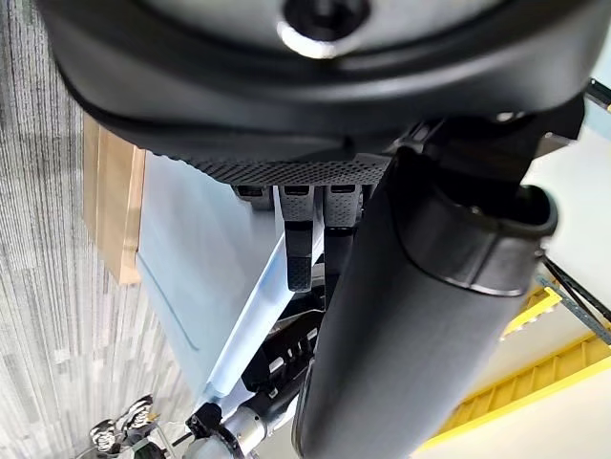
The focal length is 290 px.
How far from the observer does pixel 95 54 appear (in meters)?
0.041

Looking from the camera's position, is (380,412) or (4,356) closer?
(380,412)

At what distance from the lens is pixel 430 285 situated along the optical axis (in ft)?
0.173

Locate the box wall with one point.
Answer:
(192,258)

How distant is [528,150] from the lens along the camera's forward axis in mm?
48

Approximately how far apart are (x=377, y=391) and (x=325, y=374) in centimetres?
1.5

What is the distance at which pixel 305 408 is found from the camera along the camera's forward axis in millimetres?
89

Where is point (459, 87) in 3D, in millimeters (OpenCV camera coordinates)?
(19, -22, 40)

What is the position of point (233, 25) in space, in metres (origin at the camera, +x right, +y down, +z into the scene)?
(-0.011, -0.028, 0.037)

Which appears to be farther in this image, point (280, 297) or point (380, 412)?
point (280, 297)

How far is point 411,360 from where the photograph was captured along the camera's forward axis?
0.061 metres

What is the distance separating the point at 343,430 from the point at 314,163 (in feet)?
0.236

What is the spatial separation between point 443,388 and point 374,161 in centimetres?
5.6

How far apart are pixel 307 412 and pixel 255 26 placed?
9.4cm

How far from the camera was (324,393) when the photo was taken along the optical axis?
0.255ft

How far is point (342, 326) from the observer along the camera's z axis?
0.068 metres

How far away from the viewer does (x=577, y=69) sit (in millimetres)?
38
